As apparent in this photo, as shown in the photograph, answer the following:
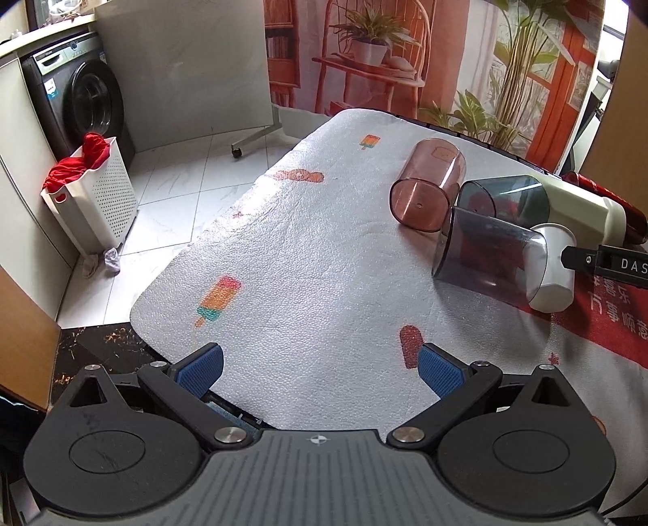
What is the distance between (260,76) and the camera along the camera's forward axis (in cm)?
128.7

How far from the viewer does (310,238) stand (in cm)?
28.8

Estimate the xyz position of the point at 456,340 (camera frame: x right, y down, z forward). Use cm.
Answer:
(11.0, 5.3, 22.2)

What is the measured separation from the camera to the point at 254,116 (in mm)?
1460

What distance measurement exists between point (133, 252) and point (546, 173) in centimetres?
123.4

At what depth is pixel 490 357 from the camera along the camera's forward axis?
21.1 cm

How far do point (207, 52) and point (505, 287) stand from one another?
5.212 feet

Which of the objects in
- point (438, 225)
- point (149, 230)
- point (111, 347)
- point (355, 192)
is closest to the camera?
point (438, 225)

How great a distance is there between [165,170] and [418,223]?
1401mm

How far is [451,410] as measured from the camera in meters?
0.068

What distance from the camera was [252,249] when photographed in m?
0.278

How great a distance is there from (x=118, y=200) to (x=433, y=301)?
1.125 m

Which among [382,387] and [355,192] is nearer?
[382,387]

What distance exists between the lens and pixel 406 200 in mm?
276

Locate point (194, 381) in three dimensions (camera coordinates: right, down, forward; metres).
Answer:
(-0.050, 0.043, 0.109)

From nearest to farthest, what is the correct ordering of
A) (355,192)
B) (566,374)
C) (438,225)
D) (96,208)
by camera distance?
(566,374), (438,225), (355,192), (96,208)

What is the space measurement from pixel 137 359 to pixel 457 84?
48.23 inches

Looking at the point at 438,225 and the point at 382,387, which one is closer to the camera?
the point at 382,387

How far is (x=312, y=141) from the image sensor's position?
0.409 m

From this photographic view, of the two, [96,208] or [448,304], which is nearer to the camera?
[448,304]

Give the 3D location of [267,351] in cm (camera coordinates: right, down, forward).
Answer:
(-3.9, 5.7, 21.7)

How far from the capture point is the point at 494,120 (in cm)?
71.1

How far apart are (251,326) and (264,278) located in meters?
0.047
